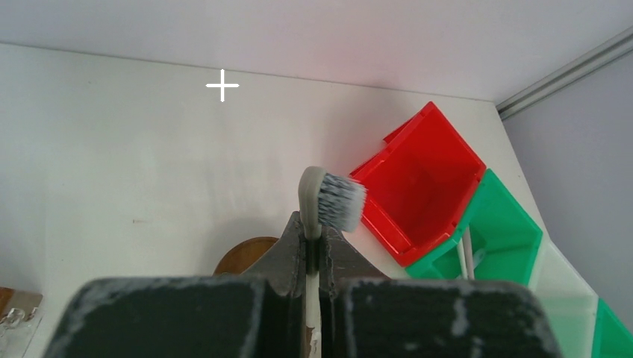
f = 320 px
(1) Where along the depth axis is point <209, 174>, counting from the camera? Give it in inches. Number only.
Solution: 13.2
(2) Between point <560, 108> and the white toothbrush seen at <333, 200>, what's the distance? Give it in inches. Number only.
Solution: 26.9
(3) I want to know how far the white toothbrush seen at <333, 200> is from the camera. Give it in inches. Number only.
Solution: 4.6
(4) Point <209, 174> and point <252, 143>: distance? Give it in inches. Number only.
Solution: 2.5
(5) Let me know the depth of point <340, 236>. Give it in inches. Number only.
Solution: 4.4
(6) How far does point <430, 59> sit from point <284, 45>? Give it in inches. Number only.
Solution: 8.7
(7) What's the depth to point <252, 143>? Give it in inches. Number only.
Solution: 14.6
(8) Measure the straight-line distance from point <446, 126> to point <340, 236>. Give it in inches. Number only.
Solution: 14.2
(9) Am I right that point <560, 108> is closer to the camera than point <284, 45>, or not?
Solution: No.
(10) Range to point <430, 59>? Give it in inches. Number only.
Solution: 18.2
